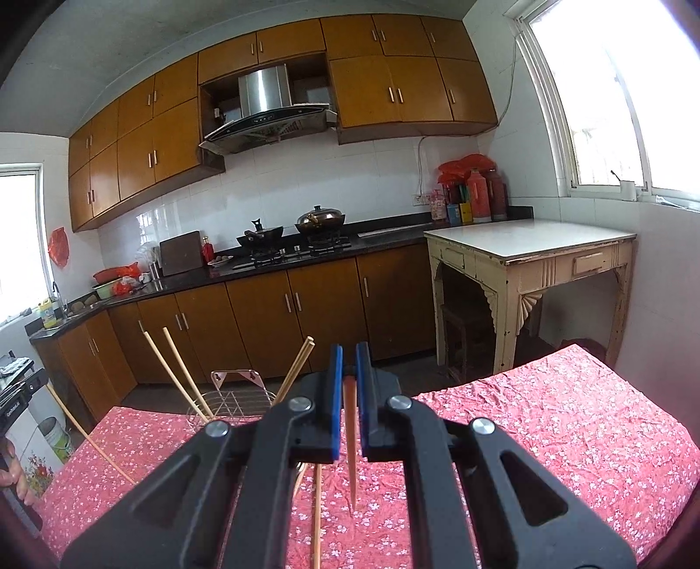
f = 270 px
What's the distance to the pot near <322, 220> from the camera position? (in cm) Its depth is about 158.6 centimeters.
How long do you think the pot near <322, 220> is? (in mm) It's about 301 millimeters long.
